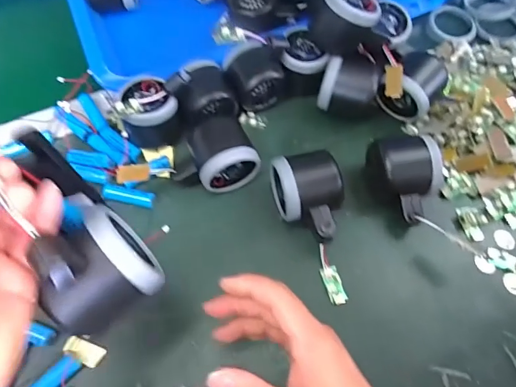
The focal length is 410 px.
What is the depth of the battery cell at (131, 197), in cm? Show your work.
Endpoints: (101, 190), (153, 201)
Real size ≈ 5.2 cm
Apparent size = √((153 − 101)² + (201 − 190)²) = 53 px
Distance = focal length × real size ÷ apparent size = 410 × 5.2 ÷ 53 = 40.2 cm
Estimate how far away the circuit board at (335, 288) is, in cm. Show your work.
Endpoints: (326, 266), (341, 304)
Real size ≈ 3.6 cm
Apparent size = √((341 − 326)² + (304 − 266)²) = 41 px
Distance = focal length × real size ÷ apparent size = 410 × 3.6 ÷ 41 = 36.0 cm
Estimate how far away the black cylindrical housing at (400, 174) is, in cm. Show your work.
Endpoints: (408, 134), (409, 224)
Real size ≈ 8.3 cm
Apparent size = √((409 − 408)² + (224 − 134)²) = 90 px
Distance = focal length × real size ÷ apparent size = 410 × 8.3 ÷ 90 = 37.8 cm
